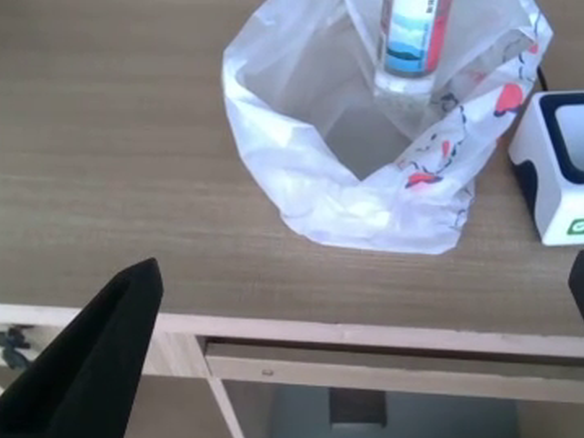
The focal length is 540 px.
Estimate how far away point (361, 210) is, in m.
0.367
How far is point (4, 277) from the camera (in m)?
0.404
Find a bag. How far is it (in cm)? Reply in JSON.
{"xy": [352, 183], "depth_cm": 35.9}
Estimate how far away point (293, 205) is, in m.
0.402
